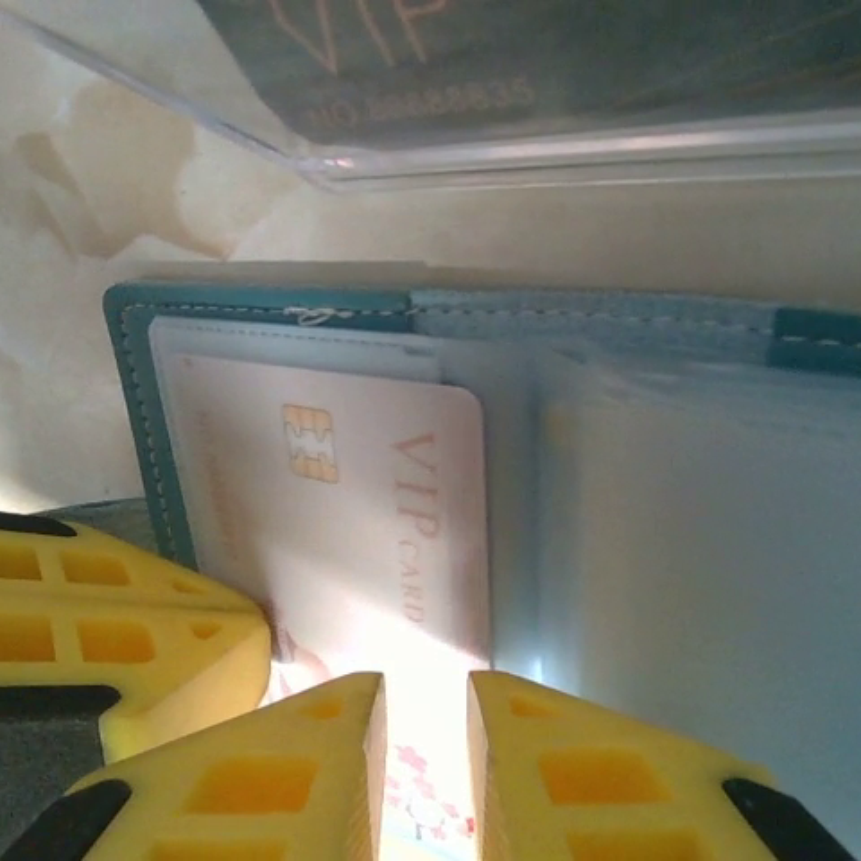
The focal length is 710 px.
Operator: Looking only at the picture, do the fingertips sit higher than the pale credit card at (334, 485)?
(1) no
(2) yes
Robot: (1) no
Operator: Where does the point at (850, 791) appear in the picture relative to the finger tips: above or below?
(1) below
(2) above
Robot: (1) below
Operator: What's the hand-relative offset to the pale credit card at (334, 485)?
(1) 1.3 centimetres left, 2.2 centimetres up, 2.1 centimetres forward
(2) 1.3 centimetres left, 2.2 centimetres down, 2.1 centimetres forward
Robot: (1) 1.3 centimetres left, 2.2 centimetres up, 2.1 centimetres forward
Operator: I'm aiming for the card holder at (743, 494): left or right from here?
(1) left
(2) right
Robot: (2) right
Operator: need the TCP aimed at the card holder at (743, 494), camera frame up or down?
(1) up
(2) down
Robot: (1) up
